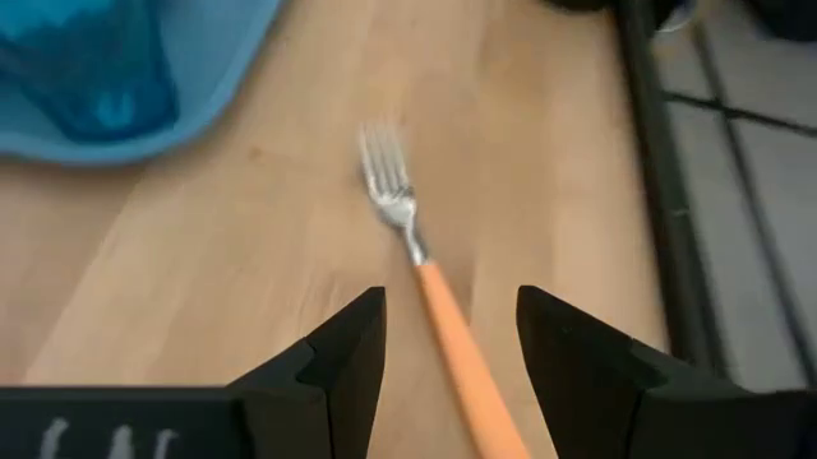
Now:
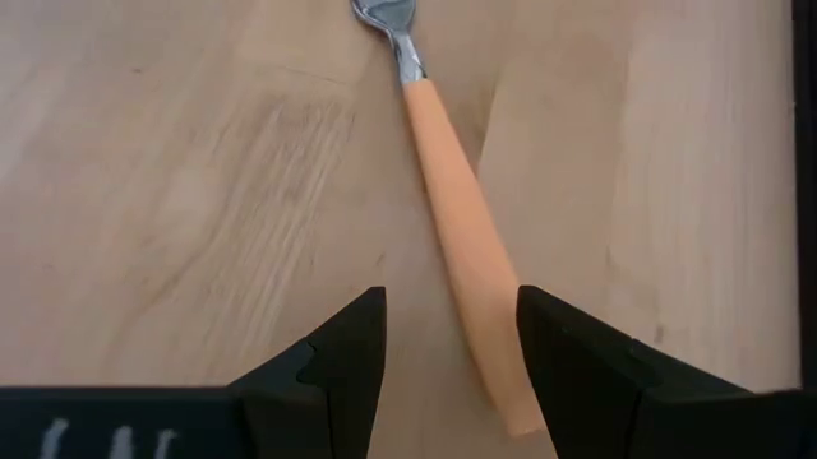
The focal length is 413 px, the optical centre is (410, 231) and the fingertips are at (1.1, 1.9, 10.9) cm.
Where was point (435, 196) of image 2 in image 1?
[445, 347]
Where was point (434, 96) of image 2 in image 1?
[438, 276]
